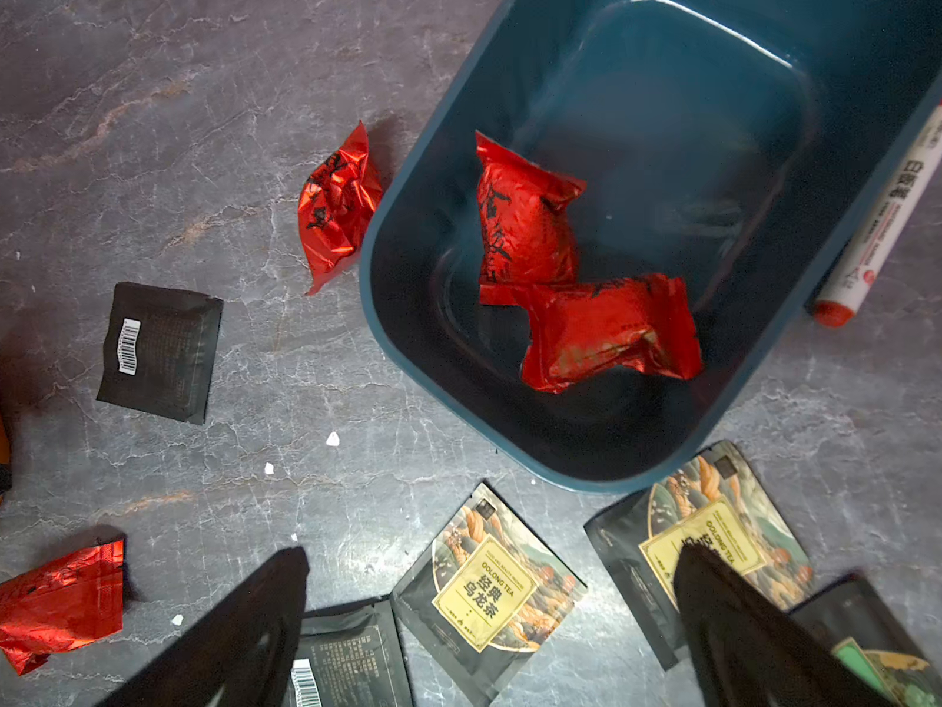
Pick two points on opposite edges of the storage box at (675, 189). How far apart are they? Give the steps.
Actual size ~ 16.6 cm
Opposite edges: (466, 58), (822, 282)
Size in pixels = sqrt((822 - 466)**2 + (282 - 58)**2) = 421 px
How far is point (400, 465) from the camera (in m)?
0.242
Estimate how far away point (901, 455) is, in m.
0.197
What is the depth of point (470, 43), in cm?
24.5
